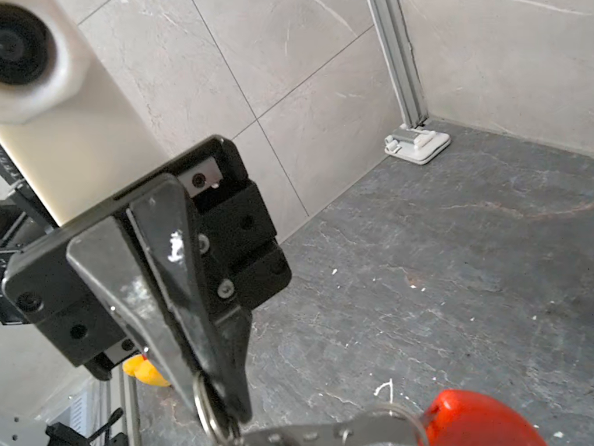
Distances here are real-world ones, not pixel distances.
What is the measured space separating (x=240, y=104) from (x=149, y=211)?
1.973 feet

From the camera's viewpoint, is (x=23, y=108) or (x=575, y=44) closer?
(x=23, y=108)

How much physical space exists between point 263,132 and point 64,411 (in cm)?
61.0

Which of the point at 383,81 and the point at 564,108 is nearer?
the point at 564,108

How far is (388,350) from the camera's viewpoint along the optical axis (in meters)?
0.465

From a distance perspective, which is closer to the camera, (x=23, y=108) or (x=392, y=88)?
(x=23, y=108)

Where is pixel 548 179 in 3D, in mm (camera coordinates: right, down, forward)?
(323, -48, 542)

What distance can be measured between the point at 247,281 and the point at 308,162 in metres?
0.634

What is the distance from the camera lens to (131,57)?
61.1cm

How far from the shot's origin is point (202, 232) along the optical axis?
150 millimetres

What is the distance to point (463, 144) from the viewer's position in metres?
0.682

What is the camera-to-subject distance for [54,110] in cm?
13.0

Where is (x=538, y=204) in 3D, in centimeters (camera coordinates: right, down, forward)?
(30.1, -1.8, 52.1)

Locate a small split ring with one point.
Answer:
(204, 413)

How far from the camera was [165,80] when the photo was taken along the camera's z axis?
640 millimetres

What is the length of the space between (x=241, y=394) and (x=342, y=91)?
735 millimetres

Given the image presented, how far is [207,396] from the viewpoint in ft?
0.305

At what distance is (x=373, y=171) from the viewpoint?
2.496 ft
